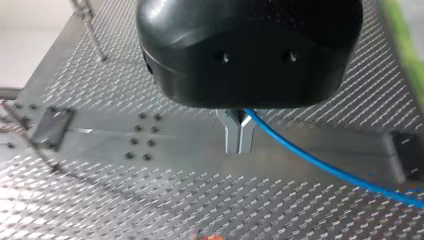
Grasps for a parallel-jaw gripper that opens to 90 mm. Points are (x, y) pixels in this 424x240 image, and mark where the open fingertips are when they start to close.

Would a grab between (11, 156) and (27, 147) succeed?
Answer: No

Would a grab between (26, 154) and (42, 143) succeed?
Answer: Yes

